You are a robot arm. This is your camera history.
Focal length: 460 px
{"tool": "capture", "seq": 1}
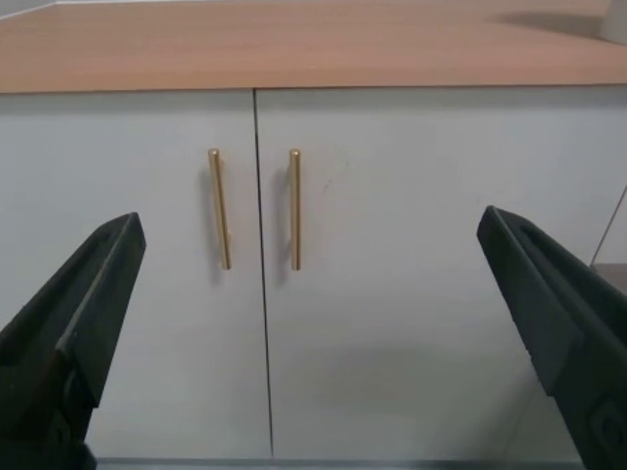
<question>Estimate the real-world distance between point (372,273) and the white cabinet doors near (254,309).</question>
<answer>About 15 cm</answer>
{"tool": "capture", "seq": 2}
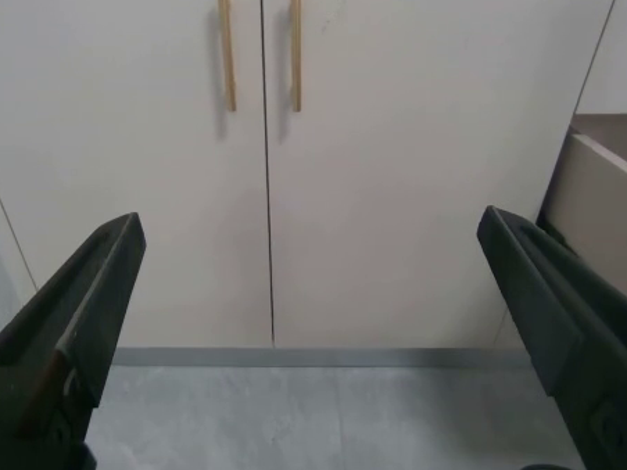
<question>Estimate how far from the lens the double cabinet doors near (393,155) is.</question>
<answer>About 60 cm</answer>
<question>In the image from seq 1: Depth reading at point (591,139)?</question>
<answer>About 45 cm</answer>
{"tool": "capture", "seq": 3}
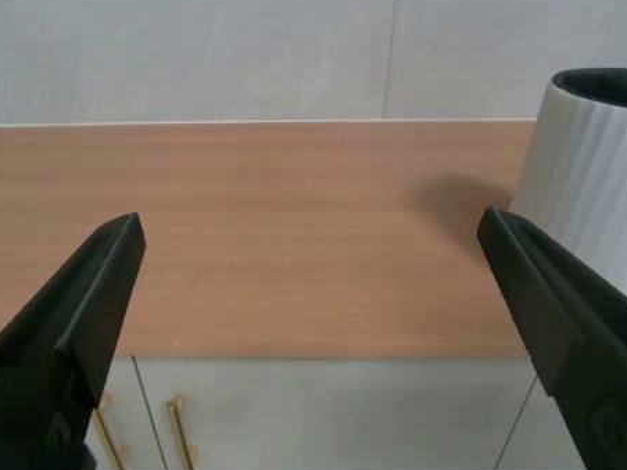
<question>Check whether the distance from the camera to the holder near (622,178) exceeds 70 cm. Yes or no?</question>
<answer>No</answer>
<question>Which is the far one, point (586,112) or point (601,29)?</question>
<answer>Point (601,29)</answer>
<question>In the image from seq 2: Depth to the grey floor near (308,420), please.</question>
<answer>About 80 cm</answer>
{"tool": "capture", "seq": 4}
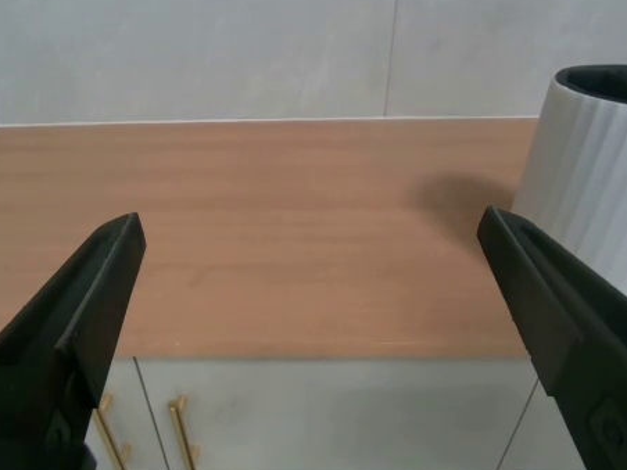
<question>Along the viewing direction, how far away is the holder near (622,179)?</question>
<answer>About 34 cm</answer>
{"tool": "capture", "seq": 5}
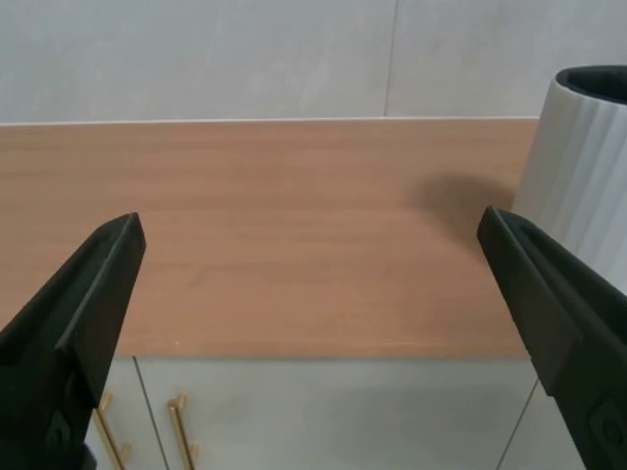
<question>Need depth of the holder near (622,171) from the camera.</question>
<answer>About 34 cm</answer>
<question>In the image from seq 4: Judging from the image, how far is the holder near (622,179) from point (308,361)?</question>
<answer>About 27 cm</answer>
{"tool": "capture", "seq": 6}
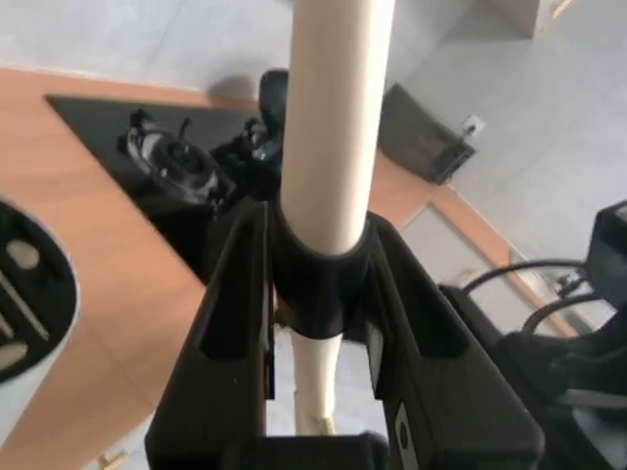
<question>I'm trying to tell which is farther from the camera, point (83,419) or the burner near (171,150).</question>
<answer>The burner near (171,150)</answer>
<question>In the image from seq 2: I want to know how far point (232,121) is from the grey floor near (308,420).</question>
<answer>About 54 cm</answer>
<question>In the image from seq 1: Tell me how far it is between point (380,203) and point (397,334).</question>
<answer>About 21 cm</answer>
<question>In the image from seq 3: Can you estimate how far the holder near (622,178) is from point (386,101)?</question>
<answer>About 55 cm</answer>
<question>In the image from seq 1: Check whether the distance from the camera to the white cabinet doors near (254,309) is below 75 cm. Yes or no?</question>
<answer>Yes</answer>
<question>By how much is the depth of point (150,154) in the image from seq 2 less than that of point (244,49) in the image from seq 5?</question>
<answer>20 cm</answer>
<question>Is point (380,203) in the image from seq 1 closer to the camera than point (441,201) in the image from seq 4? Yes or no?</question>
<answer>Yes</answer>
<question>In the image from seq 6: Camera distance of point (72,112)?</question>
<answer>About 69 cm</answer>
